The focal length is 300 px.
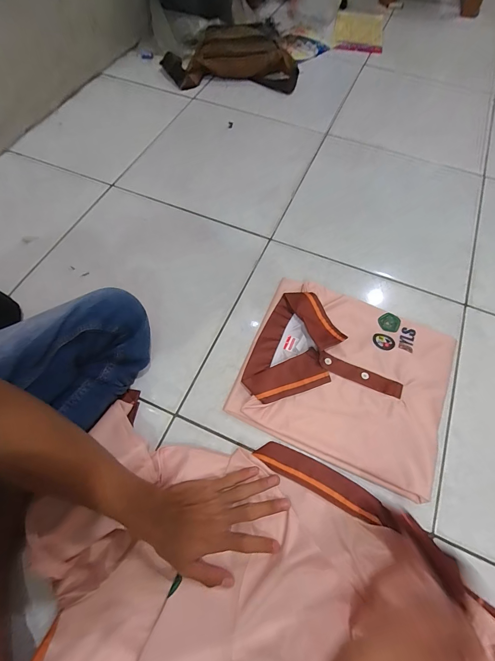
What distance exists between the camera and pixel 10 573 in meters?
0.363

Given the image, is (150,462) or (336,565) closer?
(336,565)

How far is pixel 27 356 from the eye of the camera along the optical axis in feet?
1.257

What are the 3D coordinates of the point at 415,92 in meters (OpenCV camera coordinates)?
(0.520, -0.738, 0.940)

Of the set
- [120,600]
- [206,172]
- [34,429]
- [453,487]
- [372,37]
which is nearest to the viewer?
[34,429]

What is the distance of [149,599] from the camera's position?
1.224 feet

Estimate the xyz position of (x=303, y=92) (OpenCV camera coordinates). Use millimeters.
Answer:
(169, -719, 917)

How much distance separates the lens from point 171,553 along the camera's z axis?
37.8 centimetres

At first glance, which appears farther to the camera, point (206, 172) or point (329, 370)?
point (206, 172)

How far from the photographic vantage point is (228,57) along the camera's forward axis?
84.9 cm

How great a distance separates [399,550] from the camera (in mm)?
380

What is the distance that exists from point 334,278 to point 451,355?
0.809 feet

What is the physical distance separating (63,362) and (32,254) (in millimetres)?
392

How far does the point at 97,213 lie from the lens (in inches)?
26.89

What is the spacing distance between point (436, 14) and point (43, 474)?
1.800m

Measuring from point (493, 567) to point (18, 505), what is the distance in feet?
2.041

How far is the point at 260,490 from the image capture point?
41.0cm

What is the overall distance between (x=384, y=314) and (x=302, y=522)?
0.365 metres

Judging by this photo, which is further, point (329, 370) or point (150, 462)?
point (329, 370)

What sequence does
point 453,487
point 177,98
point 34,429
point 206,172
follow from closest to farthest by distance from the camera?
1. point 34,429
2. point 453,487
3. point 206,172
4. point 177,98

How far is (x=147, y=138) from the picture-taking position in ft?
2.708

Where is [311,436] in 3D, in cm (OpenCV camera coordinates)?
(9.8, 16.2, 46.2)

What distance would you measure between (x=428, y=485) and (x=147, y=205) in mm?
749
